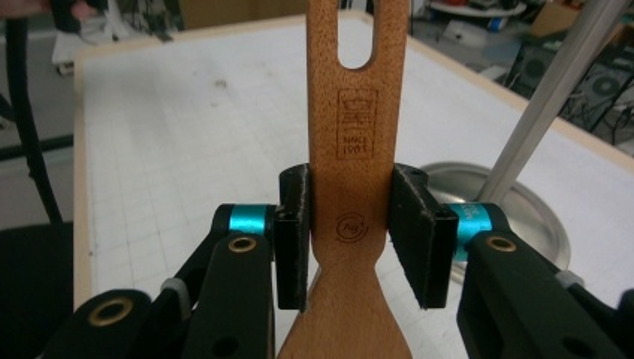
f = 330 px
Between the spatula at (352, 150) and the stand at (515, 202), the distance is 10.8 inches.
Going straight from the spot at pixel (576, 190) to the spot at pixel (220, 186) covers 13.8 inches.
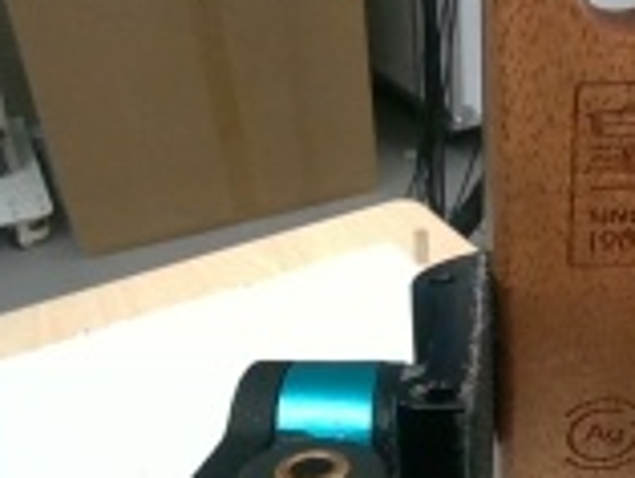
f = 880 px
Between the spot at pixel (273, 107) and the spot at pixel (224, 228), the distance is 12.9 inches.
Going straight from the spot at pixel (309, 435) to the reddish-brown wooden spatula at (624, 313) covers 1.3 inches.
